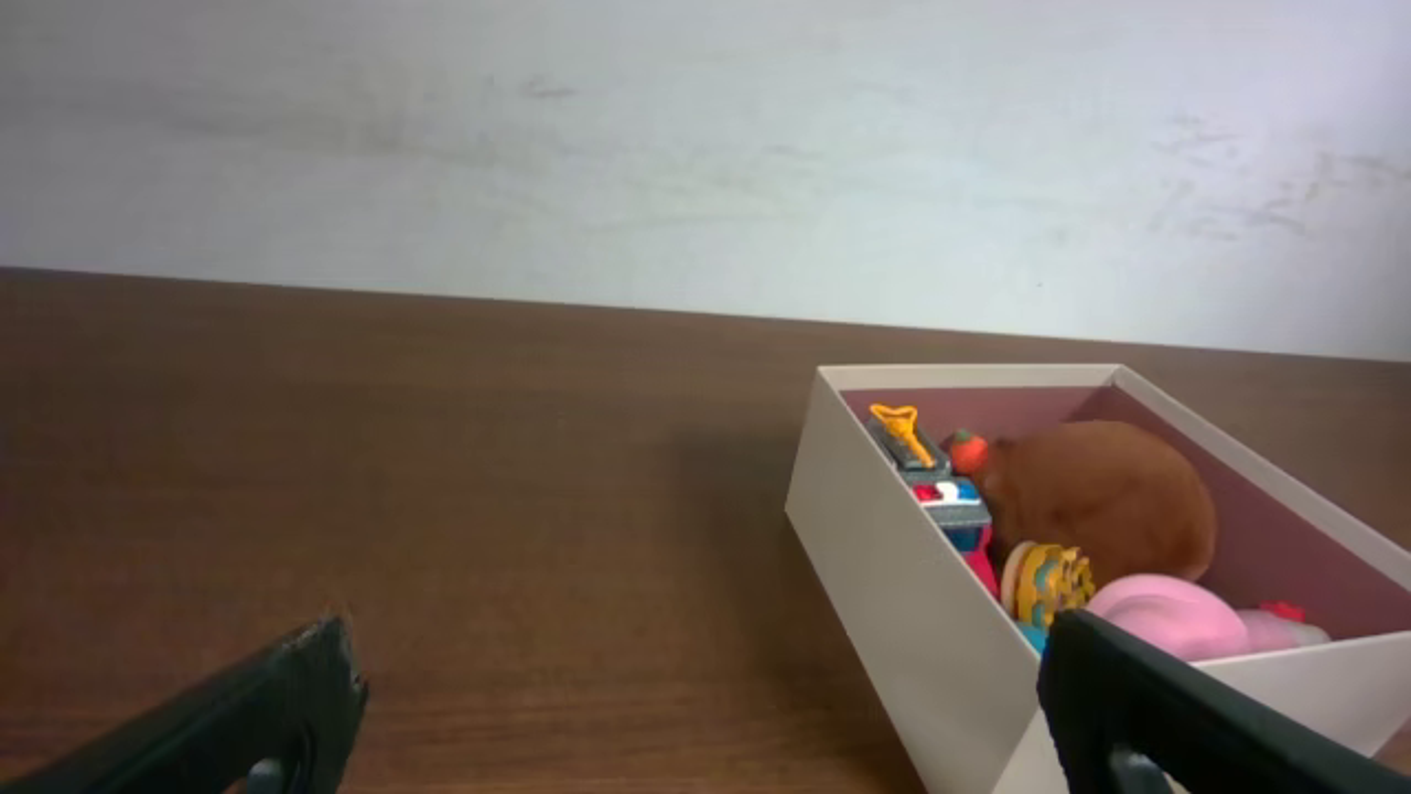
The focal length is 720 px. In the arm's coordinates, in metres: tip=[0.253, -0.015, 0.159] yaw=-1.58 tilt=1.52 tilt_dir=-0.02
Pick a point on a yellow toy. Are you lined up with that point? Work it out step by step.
Yellow toy: at (1046, 585)
Going straight down, the gripper lands: below the image
Gap right in the image ≈ 0.165 m
Gap up in the image ≈ 0.164 m
Image right, in the arm's axes = (cos(yaw), sin(yaw)) = (cos(-1.58), sin(-1.58)) = (-0.009, -1.000)
Image up, in the arm's axes = (-sin(yaw), cos(yaw)) = (1.000, -0.009)
Move = gap right × image right + gap up × image up = 0.165 × (-0.009, -1.000) + 0.164 × (1.000, -0.009) = (0.163, -0.166) m
New position = tip + move = (0.253, -0.015) + (0.163, -0.166) = (0.416, -0.181) m
Length of the move = √(0.163² + (-0.166)²) = 0.233 m
Lined up (within 0.02 m)? 0.233 ≥ 0.02, so no
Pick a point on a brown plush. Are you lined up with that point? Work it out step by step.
Brown plush: at (1090, 486)
Going straight down, the gripper lands: below the image
Gap right in the image ≈ 0.194 m
Gap up in the image ≈ 0.206 m
Image right, in the arm's axes = (cos(yaw), sin(yaw)) = (cos(-1.58), sin(-1.58)) = (-0.009, -1.000)
Image up, in the arm's axes = (-sin(yaw), cos(yaw)) = (1.000, -0.009)
Move = gap right × image right + gap up × image up = 0.194 × (-0.009, -1.000) + 0.206 × (1.000, -0.009) = (0.204, -0.196) m
New position = tip + move = (0.253, -0.015) + (0.204, -0.196) = (0.457, -0.211) m
Length of the move = √(0.204² + (-0.196)²) = 0.283 m
Lined up (within 0.02 m)? 0.283 ≥ 0.02, so no
